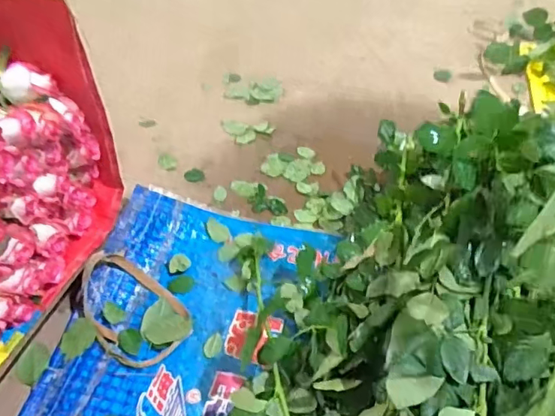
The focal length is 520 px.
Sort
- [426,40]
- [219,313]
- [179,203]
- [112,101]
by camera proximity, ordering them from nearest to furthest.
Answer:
[219,313], [179,203], [112,101], [426,40]

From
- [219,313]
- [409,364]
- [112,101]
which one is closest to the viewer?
[409,364]

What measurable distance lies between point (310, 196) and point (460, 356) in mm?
424

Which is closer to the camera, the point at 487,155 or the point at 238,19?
the point at 487,155

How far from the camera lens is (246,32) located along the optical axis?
4.220 ft

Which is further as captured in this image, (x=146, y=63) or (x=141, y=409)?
(x=146, y=63)

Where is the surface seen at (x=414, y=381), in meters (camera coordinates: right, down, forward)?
(0.135, 0.171, 0.511)

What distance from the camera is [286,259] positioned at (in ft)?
2.660

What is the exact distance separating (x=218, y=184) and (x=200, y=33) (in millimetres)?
555

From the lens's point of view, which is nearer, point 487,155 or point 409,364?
point 409,364

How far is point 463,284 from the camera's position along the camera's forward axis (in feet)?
1.948

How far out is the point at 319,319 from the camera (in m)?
0.657

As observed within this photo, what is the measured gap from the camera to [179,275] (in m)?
0.782

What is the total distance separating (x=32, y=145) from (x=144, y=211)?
251 mm

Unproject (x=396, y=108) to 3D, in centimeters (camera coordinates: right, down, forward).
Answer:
(24.2, -20.3, 106.2)

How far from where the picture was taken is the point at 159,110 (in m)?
1.110

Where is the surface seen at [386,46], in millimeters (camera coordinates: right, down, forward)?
(257, -383, 1229)

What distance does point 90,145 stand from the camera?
27.19 inches

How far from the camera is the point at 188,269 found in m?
0.789

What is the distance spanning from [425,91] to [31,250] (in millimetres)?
825

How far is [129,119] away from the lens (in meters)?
1.088

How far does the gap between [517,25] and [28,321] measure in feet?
4.072

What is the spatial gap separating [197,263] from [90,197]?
0.612ft
